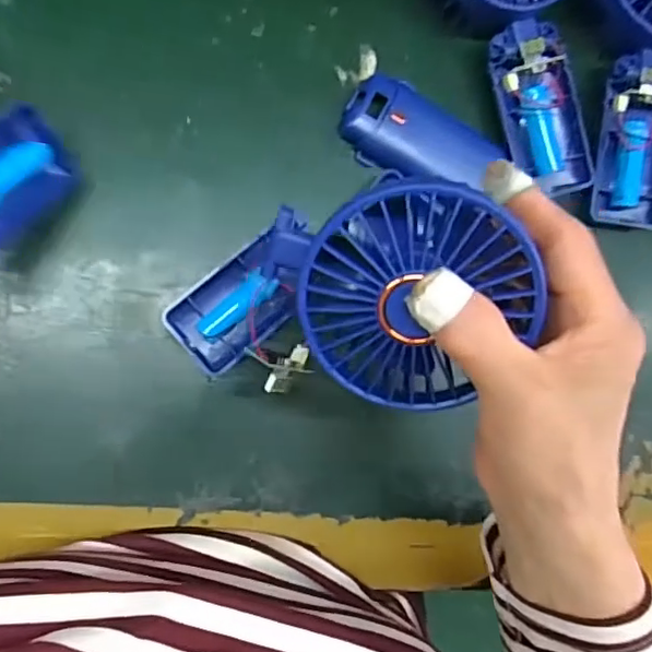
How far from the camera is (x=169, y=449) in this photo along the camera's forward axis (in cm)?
33.0

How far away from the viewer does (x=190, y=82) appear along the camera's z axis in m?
0.339

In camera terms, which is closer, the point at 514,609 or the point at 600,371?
the point at 600,371

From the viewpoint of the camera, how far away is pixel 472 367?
21.3cm

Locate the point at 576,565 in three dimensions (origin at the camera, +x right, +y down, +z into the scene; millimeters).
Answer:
(90, 87, 237)

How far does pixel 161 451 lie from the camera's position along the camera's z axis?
0.328m

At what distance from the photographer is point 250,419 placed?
33.5cm

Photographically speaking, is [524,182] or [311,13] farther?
[311,13]

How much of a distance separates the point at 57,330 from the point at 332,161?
0.575 ft

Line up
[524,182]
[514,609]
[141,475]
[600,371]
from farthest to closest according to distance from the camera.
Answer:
[141,475] > [514,609] > [524,182] > [600,371]

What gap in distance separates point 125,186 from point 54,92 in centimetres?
6.2

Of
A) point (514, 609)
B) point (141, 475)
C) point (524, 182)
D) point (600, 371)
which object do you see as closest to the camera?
point (600, 371)

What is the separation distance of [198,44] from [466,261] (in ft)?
0.676

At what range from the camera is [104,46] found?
331mm

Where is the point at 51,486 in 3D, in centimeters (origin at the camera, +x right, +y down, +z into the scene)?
(-14.4, 8.4, 31.7)

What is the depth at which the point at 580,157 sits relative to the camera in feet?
1.239

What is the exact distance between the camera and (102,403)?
323mm

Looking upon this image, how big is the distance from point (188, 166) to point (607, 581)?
10.71 inches

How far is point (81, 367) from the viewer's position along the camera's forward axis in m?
0.319

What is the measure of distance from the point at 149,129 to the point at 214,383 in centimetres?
14.3

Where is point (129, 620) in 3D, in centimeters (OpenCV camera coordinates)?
(-6.7, 10.0, 20.7)

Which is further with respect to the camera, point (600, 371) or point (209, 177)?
point (209, 177)

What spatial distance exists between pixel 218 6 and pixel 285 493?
27.0cm
